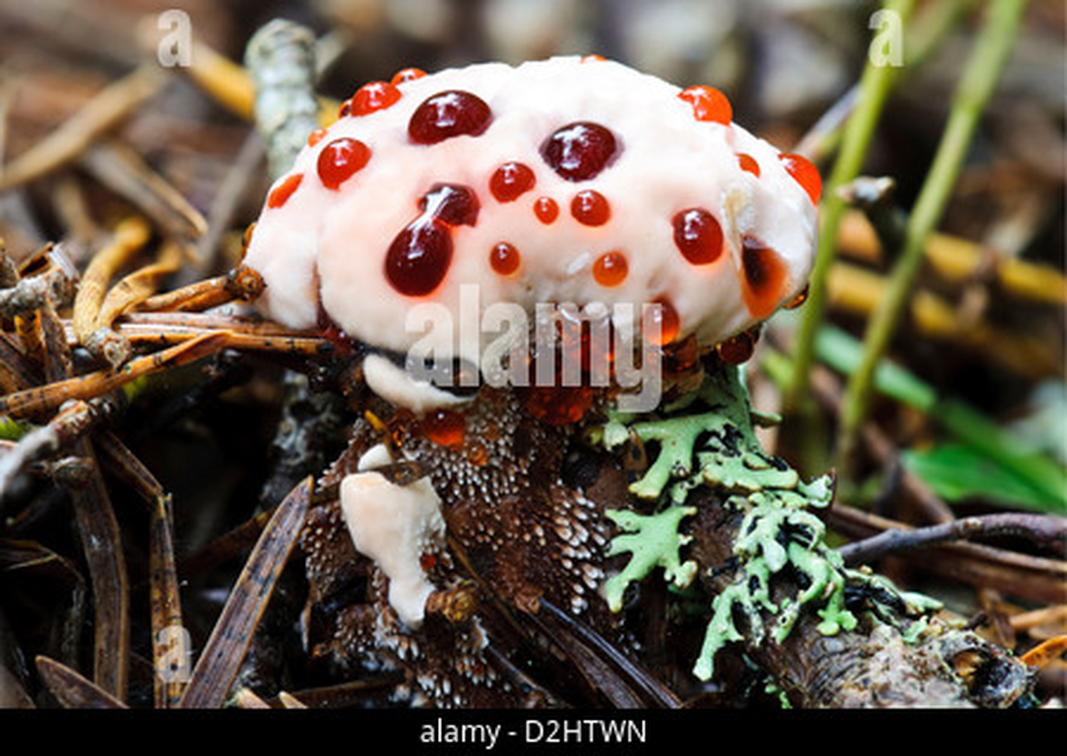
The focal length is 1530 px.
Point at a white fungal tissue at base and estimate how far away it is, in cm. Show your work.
Pixel: (394, 534)
Opposite edges: (373, 472), (420, 624)
Size in the image = √((420 − 373)² + (624 − 472)²) = 159 px
Actual size ≈ 1.3 cm
Depth = focal length × actual size ÷ size in the image = 1530 × 1.3 ÷ 159 = 12.5 cm
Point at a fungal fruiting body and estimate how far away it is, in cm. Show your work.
Pixel: (525, 271)
Opposite edges: (354, 655), (629, 72)
Size in the image = √((629 − 354)² + (655 − 72)²) = 645 px
Actual size ≈ 5.4 cm
Depth = focal length × actual size ÷ size in the image = 1530 × 5.4 ÷ 645 = 12.8 cm
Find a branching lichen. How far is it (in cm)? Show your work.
Pixel: (759, 532)
Opposite edges: (631, 415), (840, 631)
Size in the image = √((840 − 631)² + (631 − 415)²) = 301 px
Actual size ≈ 2.6 cm
Depth = focal length × actual size ÷ size in the image = 1530 × 2.6 ÷ 301 = 13.2 cm
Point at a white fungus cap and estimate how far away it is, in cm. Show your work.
Pixel: (482, 214)
Opposite edges: (259, 219), (814, 200)
Size in the image = √((814 − 259)² + (219 − 200)²) = 555 px
Actual size ≈ 4.6 cm
Depth = focal length × actual size ÷ size in the image = 1530 × 4.6 ÷ 555 = 12.7 cm
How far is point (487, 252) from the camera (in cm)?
12.3
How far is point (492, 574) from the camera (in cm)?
13.3
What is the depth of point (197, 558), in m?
0.142
